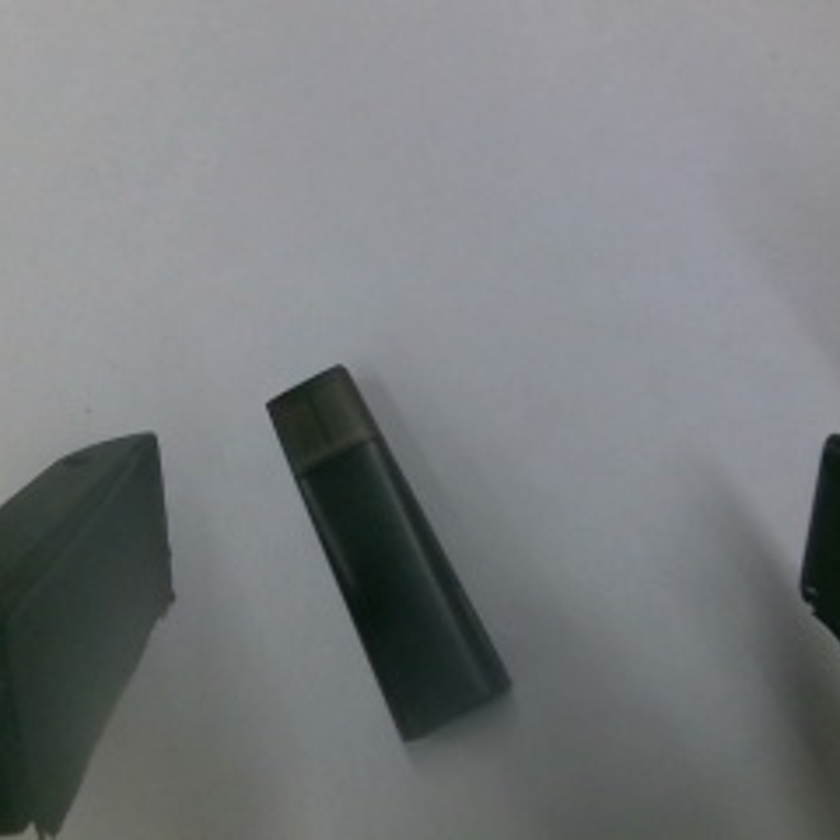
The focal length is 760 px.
> Give me the range from the camera to the small dark stick. Report lengths in centimetres. No need to be exact.
12cm
> What would a ruler say the small dark stick is, lengthwise? Report lengths in centimetres. No need to be exact.
6cm
